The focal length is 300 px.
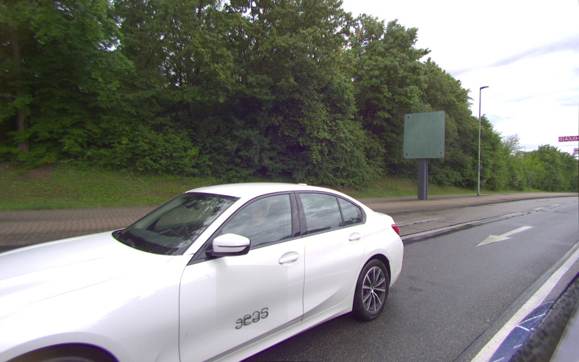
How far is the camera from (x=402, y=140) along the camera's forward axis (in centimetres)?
2774

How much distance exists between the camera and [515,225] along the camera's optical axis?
10.1 m

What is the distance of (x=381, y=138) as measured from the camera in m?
28.8

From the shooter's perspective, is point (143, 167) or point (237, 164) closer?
point (143, 167)

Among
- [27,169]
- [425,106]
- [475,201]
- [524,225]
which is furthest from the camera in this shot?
[425,106]

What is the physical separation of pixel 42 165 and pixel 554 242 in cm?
1914

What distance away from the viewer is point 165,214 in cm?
321

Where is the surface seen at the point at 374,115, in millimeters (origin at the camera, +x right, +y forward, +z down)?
(8007, 26798, -5340)

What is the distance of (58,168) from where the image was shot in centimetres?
1402

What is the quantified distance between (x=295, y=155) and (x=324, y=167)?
8.85 feet

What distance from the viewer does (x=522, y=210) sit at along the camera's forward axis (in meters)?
15.9

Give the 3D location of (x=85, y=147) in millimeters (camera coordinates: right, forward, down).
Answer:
(-10042, 15051, -1462)

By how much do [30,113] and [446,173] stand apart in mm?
36805

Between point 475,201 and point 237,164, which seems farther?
point 475,201

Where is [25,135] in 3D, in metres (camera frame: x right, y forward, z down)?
(-11.23, 12.91, -1.75)

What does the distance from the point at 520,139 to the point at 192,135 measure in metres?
51.7

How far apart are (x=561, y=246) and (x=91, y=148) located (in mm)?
18135

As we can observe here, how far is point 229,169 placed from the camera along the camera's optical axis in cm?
1834

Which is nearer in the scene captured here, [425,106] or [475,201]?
[475,201]

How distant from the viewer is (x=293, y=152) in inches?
870

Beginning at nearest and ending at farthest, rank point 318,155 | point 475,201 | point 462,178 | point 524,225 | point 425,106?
point 524,225 < point 318,155 < point 475,201 < point 425,106 < point 462,178

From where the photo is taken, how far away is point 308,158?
20.3 metres

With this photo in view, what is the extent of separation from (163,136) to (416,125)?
17.2 metres
